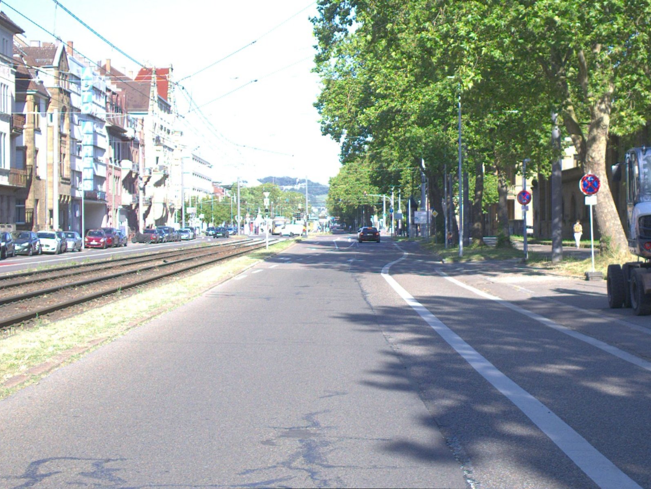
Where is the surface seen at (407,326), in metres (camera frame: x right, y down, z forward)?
(1.27, 1.25, 21.53)

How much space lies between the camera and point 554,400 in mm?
12452

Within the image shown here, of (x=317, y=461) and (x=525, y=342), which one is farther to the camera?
(x=525, y=342)

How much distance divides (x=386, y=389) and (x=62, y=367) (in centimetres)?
340

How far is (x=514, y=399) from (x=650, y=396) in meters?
1.53

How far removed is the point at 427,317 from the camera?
2365cm

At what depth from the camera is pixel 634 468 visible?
9.05 m

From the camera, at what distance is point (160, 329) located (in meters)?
19.8

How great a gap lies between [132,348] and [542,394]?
5.71m

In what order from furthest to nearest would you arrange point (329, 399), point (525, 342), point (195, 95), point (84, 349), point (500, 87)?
1. point (195, 95)
2. point (500, 87)
3. point (525, 342)
4. point (84, 349)
5. point (329, 399)

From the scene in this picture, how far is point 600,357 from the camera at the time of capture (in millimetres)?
17273

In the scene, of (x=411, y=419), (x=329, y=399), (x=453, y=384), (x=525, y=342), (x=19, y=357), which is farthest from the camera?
(x=525, y=342)

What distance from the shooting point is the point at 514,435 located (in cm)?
1030

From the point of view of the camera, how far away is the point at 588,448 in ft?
32.0

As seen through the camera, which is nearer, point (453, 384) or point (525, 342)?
point (453, 384)

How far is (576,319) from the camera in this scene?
23.9 meters

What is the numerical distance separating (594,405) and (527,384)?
158 cm

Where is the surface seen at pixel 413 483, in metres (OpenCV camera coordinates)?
(0.52, 1.41, 8.31)

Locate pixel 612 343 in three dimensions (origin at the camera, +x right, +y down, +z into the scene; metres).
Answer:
(3.98, 1.37, 19.34)

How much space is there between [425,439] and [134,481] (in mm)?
2553

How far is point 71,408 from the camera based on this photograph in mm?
11347

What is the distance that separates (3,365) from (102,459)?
554cm

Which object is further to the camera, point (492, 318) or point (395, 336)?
point (492, 318)
